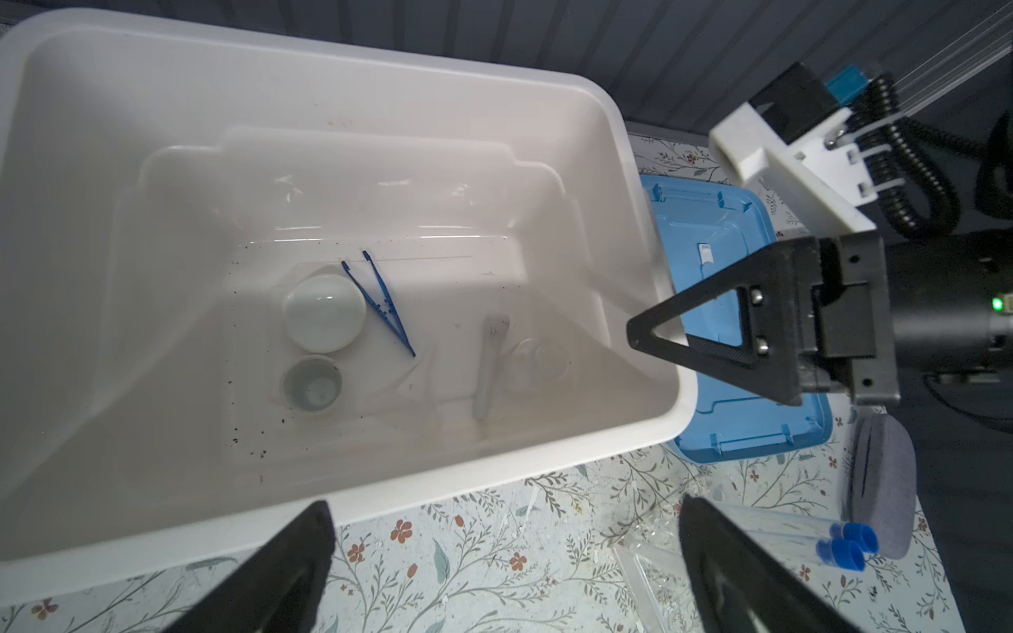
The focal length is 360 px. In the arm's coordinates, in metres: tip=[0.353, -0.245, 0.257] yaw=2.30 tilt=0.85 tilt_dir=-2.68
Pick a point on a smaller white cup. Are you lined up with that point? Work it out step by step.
Smaller white cup: pixel (311, 383)
Going straight down, the gripper lands at: (457, 494)
Error right in the image ≈ -0.102 m
Error up in the image ≈ 0.071 m
Image right, in the arm's axes = (cos(yaw), sin(yaw)) = (cos(2.30), sin(2.30)) = (-0.666, 0.746)
Image up, in the arm's axes = (-sin(yaw), cos(yaw)) = (-0.746, -0.666)
Move = error right × image right + error up × image up = -0.102 × (-0.666, 0.746) + 0.071 × (-0.746, -0.666) = (0.015, -0.123) m
New position = tip + move = (0.353, -0.245) + (0.015, -0.123) = (0.368, -0.368) m
Distance to move = √(0.015² + (-0.123)²) = 0.124 m
Lined up (within 0.02 m)? 0.124 ≥ 0.02, so no
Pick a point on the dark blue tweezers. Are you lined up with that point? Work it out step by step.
Dark blue tweezers: pixel (383, 307)
Going straight down, the gripper lands at: (457, 494)
Error right in the image ≈ -0.050 m
Error up in the image ≈ 0.140 m
Image right, in the arm's axes = (cos(yaw), sin(yaw)) = (cos(2.30), sin(2.30)) = (-0.666, 0.746)
Image up, in the arm's axes = (-sin(yaw), cos(yaw)) = (-0.746, -0.666)
Move = error right × image right + error up × image up = -0.050 × (-0.666, 0.746) + 0.140 × (-0.746, -0.666) = (-0.071, -0.131) m
New position = tip + move = (0.353, -0.245) + (-0.071, -0.131) = (0.282, -0.376) m
Distance to move = √((-0.071)² + (-0.131)²) = 0.149 m
Lined up (within 0.02 m)? 0.149 ≥ 0.02, so no
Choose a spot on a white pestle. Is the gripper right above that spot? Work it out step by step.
White pestle: pixel (486, 372)
Going straight down, the gripper lands at: (457, 494)
Error right in the image ≈ 0.051 m
Error up in the image ≈ 0.086 m
Image right, in the arm's axes = (cos(yaw), sin(yaw)) = (cos(2.30), sin(2.30)) = (-0.666, 0.746)
Image up, in the arm's axes = (-sin(yaw), cos(yaw)) = (-0.746, -0.666)
Move = error right × image right + error up × image up = 0.051 × (-0.666, 0.746) + 0.086 × (-0.746, -0.666) = (-0.098, -0.019) m
New position = tip + move = (0.353, -0.245) + (-0.098, -0.019) = (0.255, -0.264) m
Distance to move = √((-0.098)² + (-0.019)²) = 0.100 m
Lined up (within 0.02 m)? 0.100 ≥ 0.02, so no
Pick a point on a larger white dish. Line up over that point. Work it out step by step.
Larger white dish: pixel (323, 313)
Going straight down, the gripper lands at: (457, 494)
Error right in the image ≈ -0.100 m
Error up in the image ≈ 0.130 m
Image right, in the arm's axes = (cos(yaw), sin(yaw)) = (cos(2.30), sin(2.30)) = (-0.666, 0.746)
Image up, in the arm's axes = (-sin(yaw), cos(yaw)) = (-0.746, -0.666)
Move = error right × image right + error up × image up = -0.100 × (-0.666, 0.746) + 0.130 × (-0.746, -0.666) = (-0.030, -0.161) m
New position = tip + move = (0.353, -0.245) + (-0.030, -0.161) = (0.323, -0.406) m
Distance to move = √((-0.030)² + (-0.161)²) = 0.164 m
Lined up already (within 0.02 m)? 0.164 ≥ 0.02, so no
